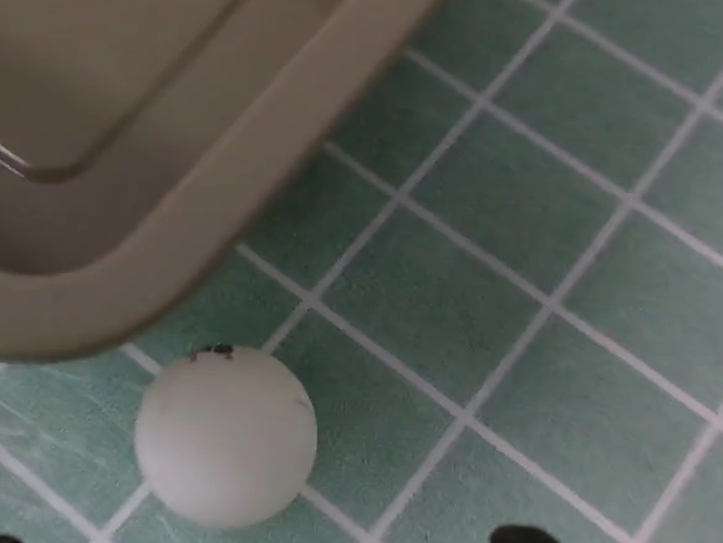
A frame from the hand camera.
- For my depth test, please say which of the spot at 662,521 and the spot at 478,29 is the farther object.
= spot at 478,29
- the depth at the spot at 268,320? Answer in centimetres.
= 29.0
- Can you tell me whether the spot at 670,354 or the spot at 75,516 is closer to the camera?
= spot at 75,516
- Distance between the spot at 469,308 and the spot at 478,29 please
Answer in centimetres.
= 9.6
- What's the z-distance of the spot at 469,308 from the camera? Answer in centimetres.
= 30.2
